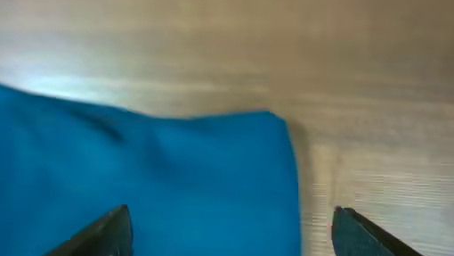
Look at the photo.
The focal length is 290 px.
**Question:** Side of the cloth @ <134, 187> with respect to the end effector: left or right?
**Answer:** Left

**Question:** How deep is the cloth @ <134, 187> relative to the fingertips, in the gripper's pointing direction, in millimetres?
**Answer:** 136 millimetres

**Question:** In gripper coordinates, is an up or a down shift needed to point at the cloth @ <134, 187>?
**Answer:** Down

